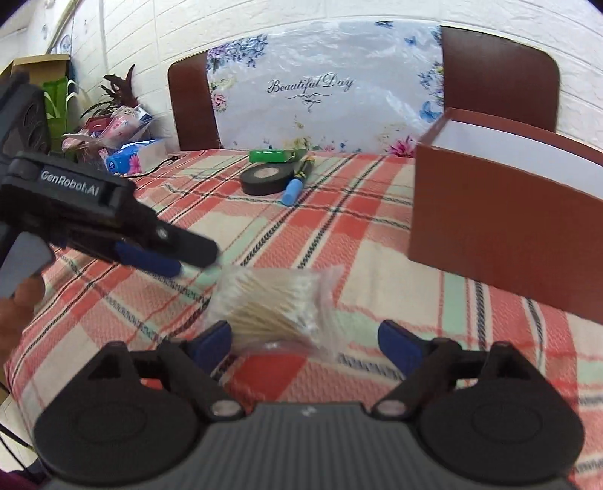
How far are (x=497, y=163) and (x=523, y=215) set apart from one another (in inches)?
1.59

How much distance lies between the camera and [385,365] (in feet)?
0.51

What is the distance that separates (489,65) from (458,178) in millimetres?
328

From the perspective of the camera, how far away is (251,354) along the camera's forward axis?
0.17m

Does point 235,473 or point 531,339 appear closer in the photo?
point 235,473

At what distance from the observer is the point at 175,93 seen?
56.7 cm

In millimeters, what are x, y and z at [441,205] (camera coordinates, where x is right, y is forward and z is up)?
(96, 185, 40)

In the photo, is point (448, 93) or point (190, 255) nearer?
point (190, 255)

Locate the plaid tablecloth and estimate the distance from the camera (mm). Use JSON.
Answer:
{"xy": [340, 210], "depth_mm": 301}

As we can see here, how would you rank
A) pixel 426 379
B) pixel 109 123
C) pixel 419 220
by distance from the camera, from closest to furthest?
pixel 426 379
pixel 419 220
pixel 109 123

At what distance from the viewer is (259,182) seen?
13.60 inches

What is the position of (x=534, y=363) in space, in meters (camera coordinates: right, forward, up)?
(0.150, 0.132, -0.068)

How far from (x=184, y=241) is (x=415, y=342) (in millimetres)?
117

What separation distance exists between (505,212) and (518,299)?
78 mm

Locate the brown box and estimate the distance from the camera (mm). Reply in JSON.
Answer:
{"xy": [505, 233], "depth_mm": 164}

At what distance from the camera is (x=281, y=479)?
0.04 meters

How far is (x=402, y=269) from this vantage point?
224 mm

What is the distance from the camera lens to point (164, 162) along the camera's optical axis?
542 millimetres

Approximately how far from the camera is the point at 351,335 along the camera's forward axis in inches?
6.89
